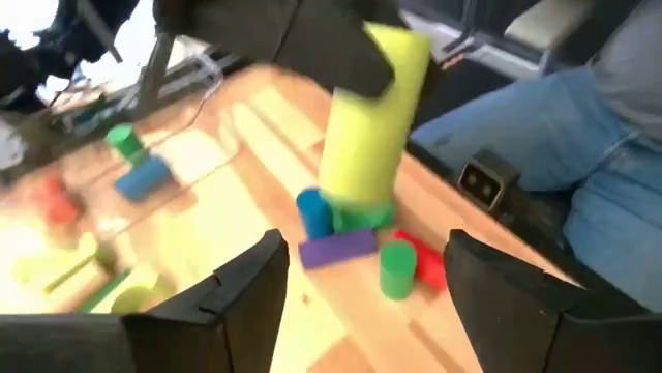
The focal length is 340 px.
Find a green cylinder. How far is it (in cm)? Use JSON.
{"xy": [398, 253], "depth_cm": 26.6}
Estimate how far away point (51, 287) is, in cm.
31.6
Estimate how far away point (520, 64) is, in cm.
178.3
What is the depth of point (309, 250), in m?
0.325
